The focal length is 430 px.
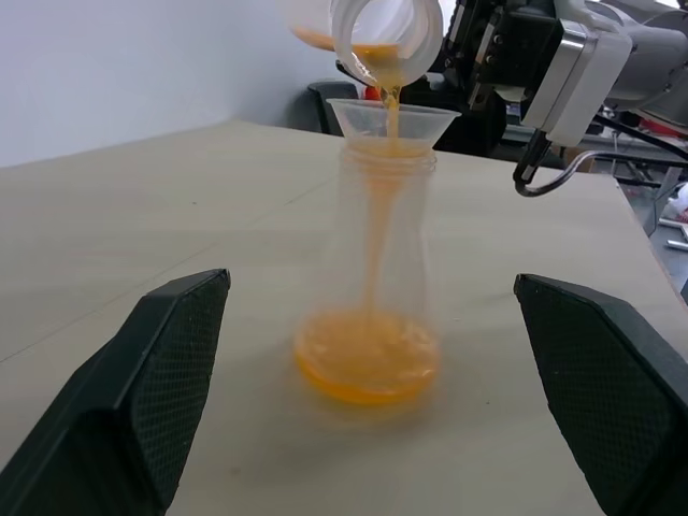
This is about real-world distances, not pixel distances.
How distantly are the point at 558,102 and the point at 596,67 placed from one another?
0.065 ft

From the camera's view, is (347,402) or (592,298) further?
(347,402)

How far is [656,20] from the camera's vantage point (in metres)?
0.233

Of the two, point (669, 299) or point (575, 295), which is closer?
point (575, 295)

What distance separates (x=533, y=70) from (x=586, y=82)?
1.09 inches

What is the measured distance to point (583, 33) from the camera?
17.9 cm

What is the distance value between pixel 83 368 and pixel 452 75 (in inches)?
9.56

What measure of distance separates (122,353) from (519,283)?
83mm

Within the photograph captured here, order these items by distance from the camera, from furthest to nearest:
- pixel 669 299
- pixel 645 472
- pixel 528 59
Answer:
pixel 669 299, pixel 528 59, pixel 645 472

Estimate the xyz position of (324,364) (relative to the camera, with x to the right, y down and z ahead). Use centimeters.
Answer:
(-1.2, 6.2, 25.0)

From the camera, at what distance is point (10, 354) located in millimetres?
267

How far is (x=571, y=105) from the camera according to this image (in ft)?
0.620

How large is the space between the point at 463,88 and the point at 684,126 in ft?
0.469

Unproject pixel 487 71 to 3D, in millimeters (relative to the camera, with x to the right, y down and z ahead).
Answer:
(70, -92, 206)

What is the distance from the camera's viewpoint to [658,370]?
0.199 feet

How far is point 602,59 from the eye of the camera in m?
0.177

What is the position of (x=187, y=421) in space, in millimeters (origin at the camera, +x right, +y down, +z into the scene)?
(-28, 29, 76)

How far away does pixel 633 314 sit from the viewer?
7.2cm

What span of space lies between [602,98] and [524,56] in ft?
0.134

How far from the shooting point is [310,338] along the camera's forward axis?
0.269 metres

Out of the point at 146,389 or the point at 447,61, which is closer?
the point at 146,389

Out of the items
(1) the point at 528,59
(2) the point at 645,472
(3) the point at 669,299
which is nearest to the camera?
(2) the point at 645,472

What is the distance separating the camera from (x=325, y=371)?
9.73 inches
